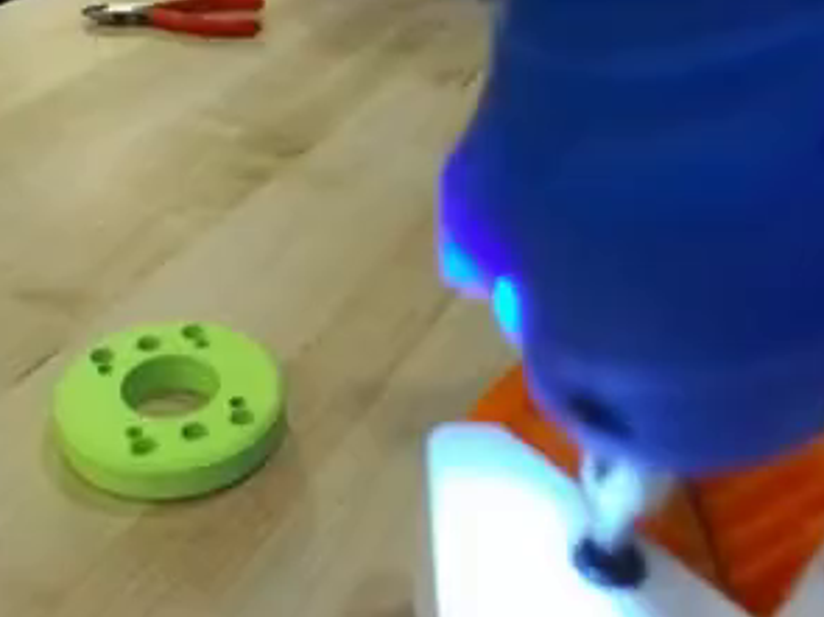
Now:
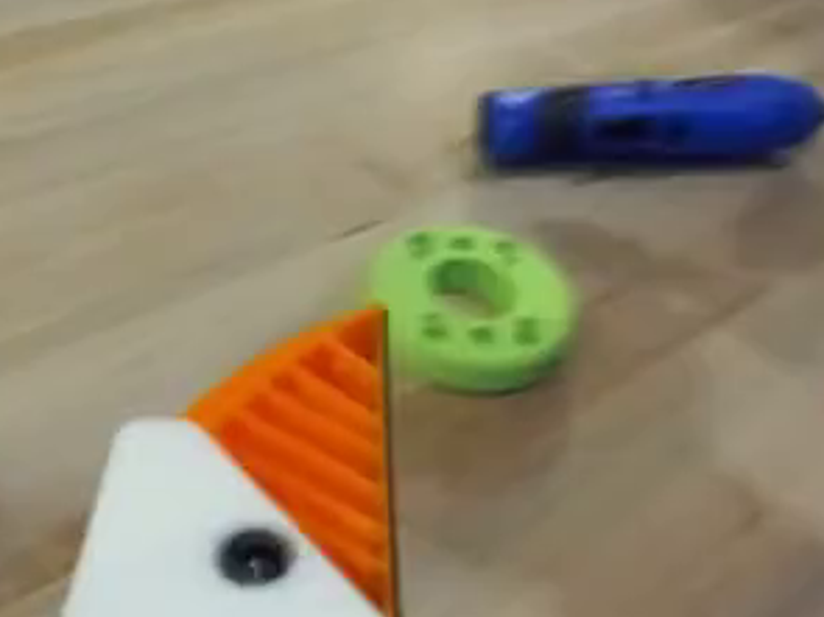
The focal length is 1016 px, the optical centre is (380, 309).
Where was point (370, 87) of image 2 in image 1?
[11, 215]
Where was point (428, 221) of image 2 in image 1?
[108, 332]
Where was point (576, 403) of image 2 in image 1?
[314, 464]
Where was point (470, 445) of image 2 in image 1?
[217, 549]
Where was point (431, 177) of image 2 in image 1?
[98, 287]
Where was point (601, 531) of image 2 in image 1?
[376, 586]
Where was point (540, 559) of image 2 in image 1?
out of view
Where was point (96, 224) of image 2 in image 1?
out of view
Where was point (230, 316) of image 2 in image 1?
out of view
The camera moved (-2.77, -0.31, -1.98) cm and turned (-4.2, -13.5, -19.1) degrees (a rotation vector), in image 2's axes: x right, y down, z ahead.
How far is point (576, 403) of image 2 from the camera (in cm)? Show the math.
In image 1: (314, 464)
Lens distortion: small
Without the rotation = (314, 464) rotated by (4.2, 13.5, 19.1) degrees = (515, 400)
Disparity in x = 515 - 576 = -61 px
Pixels from centre = 515 - 380 = 135 px
Depth = (focal length * move right - pixels from centre * move ahead) / disparity = (1016 * (-2.77) - 135 * (-1.98)) / (-61) = (-2814.32 - (-267.3)) / (-61) = -2547.02 / (-61) = 41.8 cm
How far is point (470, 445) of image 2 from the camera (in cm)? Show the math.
In image 1: (217, 549)
Lens distortion: small
Without the rotation = (217, 549) rotated by (4.2, 13.5, 19.1) degrees = (399, 444)
Disparity in x = 399 - 470 = -71 px
Pixels from centre = 399 - 380 = 19 px
Depth = (focal length * move right - pixels from centre * move ahead) / disparity = (1016 * (-2.77) - 19 * (-1.98)) / (-71) = (-2814.32 - (-37.62)) / (-71) = -2776.7 / (-71) = 39.1 cm
